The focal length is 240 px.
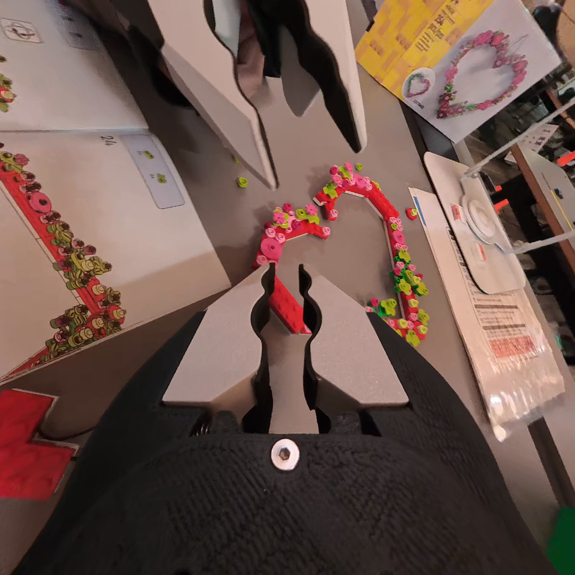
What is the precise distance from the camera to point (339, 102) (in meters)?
0.107

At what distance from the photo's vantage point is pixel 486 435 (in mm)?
232

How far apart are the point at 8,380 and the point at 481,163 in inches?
21.30

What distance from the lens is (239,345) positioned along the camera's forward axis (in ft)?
0.266

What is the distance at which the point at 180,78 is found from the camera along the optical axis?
0.096m

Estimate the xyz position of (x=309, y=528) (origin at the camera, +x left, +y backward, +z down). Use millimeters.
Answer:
(-4, -41, 41)

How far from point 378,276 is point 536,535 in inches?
10.80

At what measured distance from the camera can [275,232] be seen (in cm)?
18.1

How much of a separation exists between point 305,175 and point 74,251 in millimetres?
187

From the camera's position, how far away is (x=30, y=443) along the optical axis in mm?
93

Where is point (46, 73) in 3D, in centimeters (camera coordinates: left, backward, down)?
(14.8, -14.8, -13.1)

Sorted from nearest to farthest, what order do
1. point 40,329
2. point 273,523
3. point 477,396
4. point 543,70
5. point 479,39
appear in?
point 273,523
point 40,329
point 477,396
point 479,39
point 543,70

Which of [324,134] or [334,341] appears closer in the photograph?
[334,341]

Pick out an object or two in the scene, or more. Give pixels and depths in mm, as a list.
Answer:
- open instruction booklet [93,217]: 133 mm
- plastic bag [504,342]: 299 mm
- loose lime stud [242,182]: 189 mm

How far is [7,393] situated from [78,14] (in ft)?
0.818

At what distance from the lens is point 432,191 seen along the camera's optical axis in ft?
1.130

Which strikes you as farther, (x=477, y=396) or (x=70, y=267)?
(x=477, y=396)

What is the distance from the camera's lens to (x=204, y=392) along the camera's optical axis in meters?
0.066
